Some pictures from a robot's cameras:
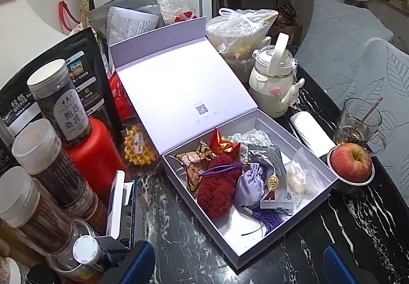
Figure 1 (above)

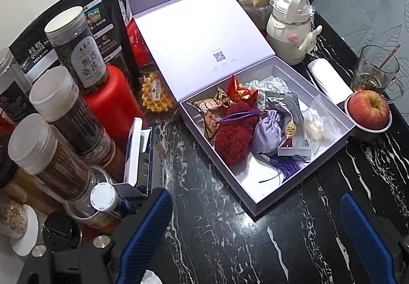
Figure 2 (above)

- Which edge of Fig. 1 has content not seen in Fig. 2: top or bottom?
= top
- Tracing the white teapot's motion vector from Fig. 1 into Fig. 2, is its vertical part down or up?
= up
